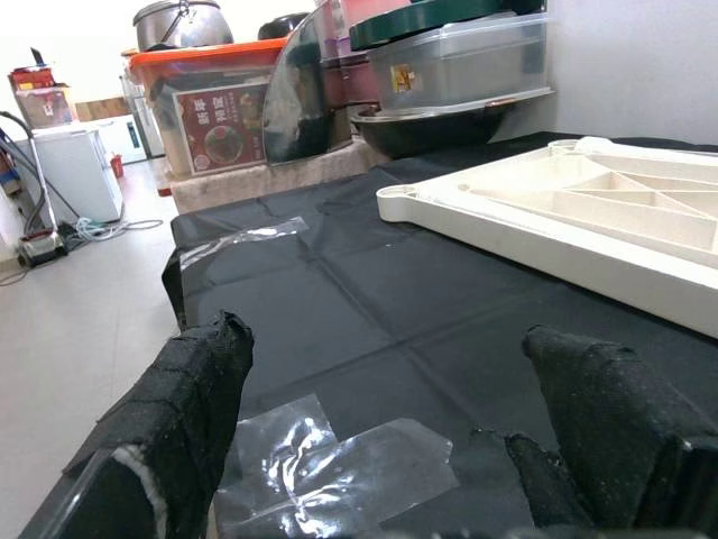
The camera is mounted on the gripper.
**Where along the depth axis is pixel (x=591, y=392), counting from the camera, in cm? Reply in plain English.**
Looks like 7.8 cm.

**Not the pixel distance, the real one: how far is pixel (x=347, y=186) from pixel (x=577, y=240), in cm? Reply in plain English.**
My estimate is 45.6 cm.

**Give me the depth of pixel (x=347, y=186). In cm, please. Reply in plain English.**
Pixel (x=347, y=186) sits about 78.5 cm away.

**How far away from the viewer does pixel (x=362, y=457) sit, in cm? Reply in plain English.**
Looks like 25.5 cm.

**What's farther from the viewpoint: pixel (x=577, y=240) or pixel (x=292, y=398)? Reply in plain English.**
My answer is pixel (x=577, y=240).

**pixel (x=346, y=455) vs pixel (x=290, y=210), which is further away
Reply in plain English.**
Pixel (x=290, y=210), I'd say.

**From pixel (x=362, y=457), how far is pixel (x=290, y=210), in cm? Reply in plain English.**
52.2 cm or so.

